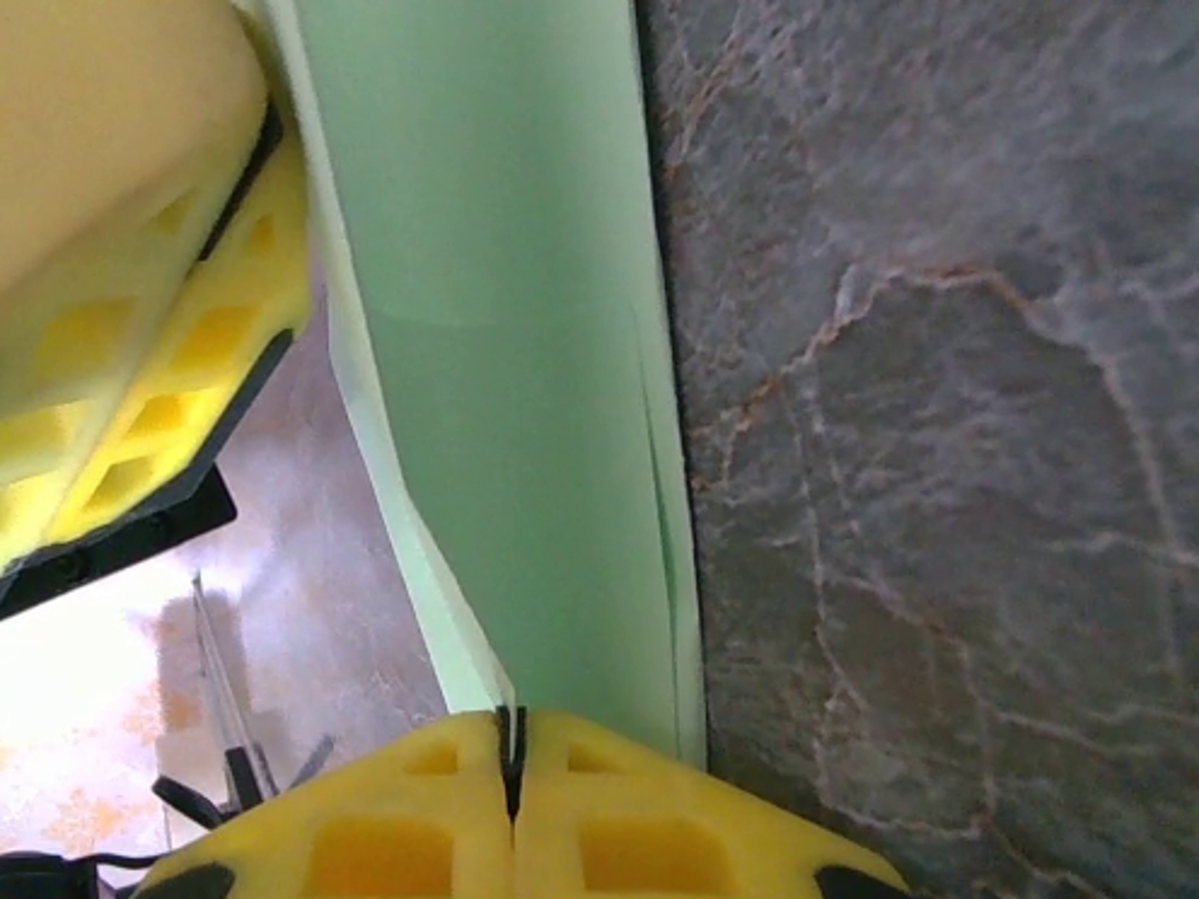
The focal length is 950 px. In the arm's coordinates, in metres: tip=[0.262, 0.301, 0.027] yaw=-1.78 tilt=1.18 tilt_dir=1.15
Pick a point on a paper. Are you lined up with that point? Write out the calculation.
Paper: at (450, 20)
Where the gripper would land if lowered vertically: (630, 733)
Offset right in the picture ≈ -0.012 m
Offset up in the picture ≈ 0.069 m
Picture right, in the arm's axes = (cos(yaw), sin(yaw)) = (cos(-1.78), sin(-1.78)) = (-0.208, -0.978)
Picture up, in the arm's axes = (-sin(yaw), cos(yaw)) = (0.978, -0.208)
Move = offset right * picture right + offset up * picture up = -0.012 * (-0.208, -0.978) + 0.069 * (0.978, -0.208) = (0.070, -0.003) m
Goal = tip + move = (0.262, 0.301) + (0.070, -0.003) = (0.332, 0.298) m
Distance to move = sqrt(0.070^2 + (-0.003)^2) = 0.070 m
Lined up (within 0.02 m)? 0.070 >= 0.02, so no
